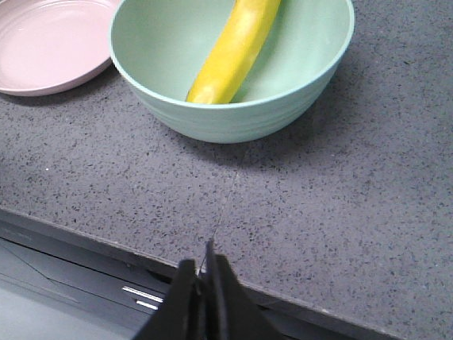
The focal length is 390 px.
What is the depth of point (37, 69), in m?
0.44
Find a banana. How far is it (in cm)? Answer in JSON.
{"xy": [229, 61], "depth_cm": 34.4}
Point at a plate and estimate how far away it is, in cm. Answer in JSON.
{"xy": [30, 48], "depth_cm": 46.4}
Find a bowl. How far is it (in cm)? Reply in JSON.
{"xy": [161, 40], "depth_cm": 38.1}
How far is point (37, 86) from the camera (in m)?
0.43
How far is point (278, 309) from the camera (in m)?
0.30
